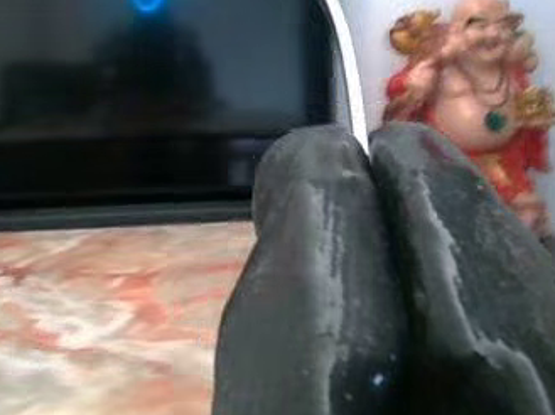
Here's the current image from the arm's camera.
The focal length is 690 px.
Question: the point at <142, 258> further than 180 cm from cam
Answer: no

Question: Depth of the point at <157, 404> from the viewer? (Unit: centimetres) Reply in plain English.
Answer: Its depth is about 44.0 cm.

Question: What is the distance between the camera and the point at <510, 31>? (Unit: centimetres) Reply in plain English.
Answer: The camera is 125.8 cm from the point at <510, 31>.

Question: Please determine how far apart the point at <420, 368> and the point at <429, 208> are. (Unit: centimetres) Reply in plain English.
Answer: About 1.6 cm, straight-line.

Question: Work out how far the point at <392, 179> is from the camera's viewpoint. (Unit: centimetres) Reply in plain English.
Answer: It's about 7.7 cm away.

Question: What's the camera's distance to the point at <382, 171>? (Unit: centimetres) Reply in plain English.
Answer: Looks like 8.0 cm.

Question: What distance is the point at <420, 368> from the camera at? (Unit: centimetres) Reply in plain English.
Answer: I'd say 6.4 cm.

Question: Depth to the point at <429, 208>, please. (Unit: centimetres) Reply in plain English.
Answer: Close to 6.9 cm.

